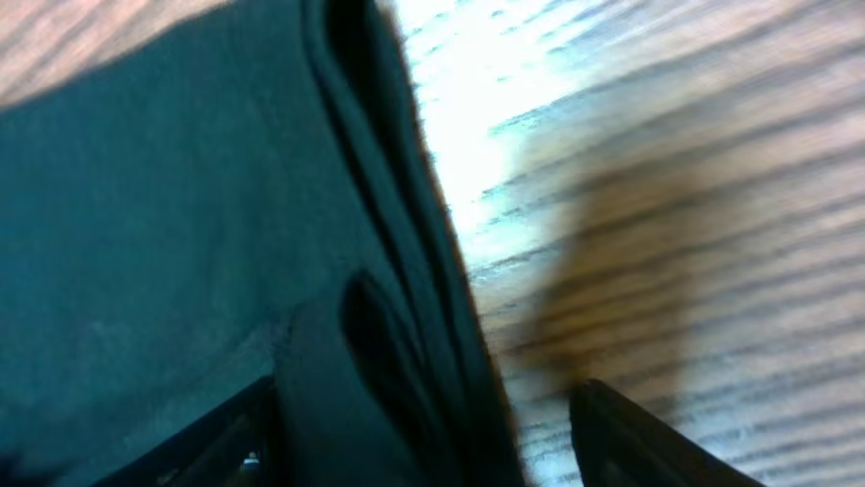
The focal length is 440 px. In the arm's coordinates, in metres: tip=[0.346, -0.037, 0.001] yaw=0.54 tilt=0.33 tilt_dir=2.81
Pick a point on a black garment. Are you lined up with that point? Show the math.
Black garment: at (223, 227)
Going straight down, the gripper lands at: (436, 383)
Error right in the image: about -0.055 m
Error up in the image: about 0.034 m
Image right, in the arm's axes = (cos(yaw), sin(yaw)) = (cos(0.54), sin(0.54)) = (0.858, 0.514)
Image up, in the arm's axes = (-sin(yaw), cos(yaw)) = (-0.514, 0.858)
Move = error right * image right + error up * image up = -0.055 * (0.858, 0.514) + 0.034 * (-0.514, 0.858) = (-0.065, 0.001) m
Goal = tip + move = (0.346, -0.037) + (-0.065, 0.001) = (0.281, -0.036) m
Length of the move = sqrt((-0.065)^2 + 0.001^2) = 0.065 m
Lined up (within 0.02 m)? 0.065 >= 0.02, so no
